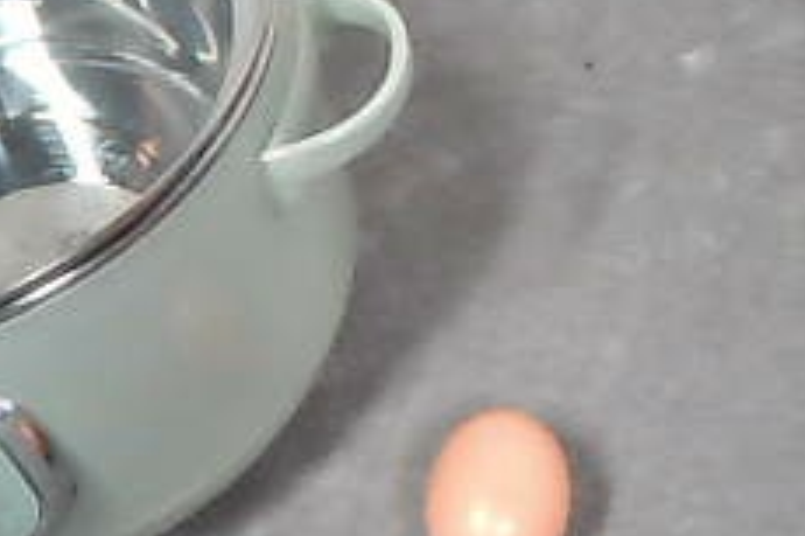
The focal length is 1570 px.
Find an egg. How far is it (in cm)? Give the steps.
Pixel: (495, 506)
Edge pixels: (428, 499), (568, 499)
Apparent span = 568 - 428 = 140 px
Real span: about 4.0 cm
Depth = focal length * real span / apparent span = 1570 * 4.0 / 140 = 44.9 cm
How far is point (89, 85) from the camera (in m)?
0.533
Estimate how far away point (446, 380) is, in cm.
51.6
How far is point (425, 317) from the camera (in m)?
0.533
